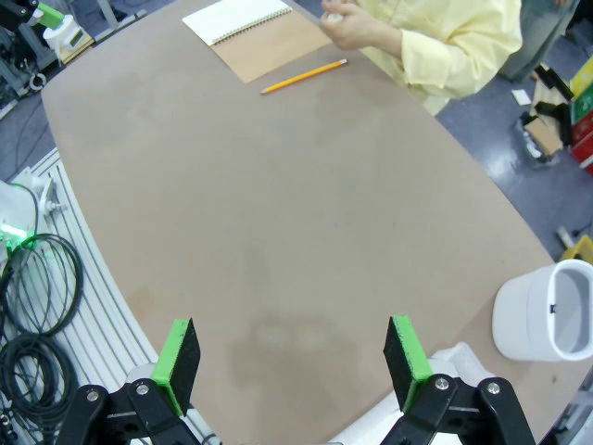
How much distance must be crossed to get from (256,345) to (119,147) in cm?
40.5

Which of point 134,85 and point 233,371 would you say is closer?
point 233,371

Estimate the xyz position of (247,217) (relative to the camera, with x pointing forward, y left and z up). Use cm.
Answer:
(48.8, 7.1, 2.0)

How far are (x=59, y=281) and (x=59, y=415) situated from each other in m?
0.289

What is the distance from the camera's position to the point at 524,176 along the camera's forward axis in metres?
1.570

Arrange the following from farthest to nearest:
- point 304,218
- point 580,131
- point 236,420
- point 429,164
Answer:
point 580,131 → point 429,164 → point 304,218 → point 236,420

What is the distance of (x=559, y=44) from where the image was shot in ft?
6.624

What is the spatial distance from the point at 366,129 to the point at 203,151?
27.2 cm

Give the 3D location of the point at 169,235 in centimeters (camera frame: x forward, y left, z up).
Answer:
(47.8, 19.0, -0.6)

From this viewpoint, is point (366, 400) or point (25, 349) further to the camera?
point (25, 349)

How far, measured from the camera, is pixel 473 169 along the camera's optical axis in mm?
524

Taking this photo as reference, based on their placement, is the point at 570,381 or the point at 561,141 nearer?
the point at 570,381

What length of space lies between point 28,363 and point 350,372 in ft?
2.197

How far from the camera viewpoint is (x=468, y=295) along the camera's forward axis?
1.509 ft

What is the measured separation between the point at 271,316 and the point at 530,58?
2183mm

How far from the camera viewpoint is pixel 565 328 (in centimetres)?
38.9

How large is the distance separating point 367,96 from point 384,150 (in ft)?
0.375

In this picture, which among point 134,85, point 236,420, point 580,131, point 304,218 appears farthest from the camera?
point 580,131

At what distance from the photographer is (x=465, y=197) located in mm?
507

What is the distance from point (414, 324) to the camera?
446 millimetres

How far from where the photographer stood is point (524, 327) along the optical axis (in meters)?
0.361

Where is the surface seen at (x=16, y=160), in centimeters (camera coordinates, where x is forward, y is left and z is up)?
(147.6, 168.0, 42.2)

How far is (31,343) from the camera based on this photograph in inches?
20.49
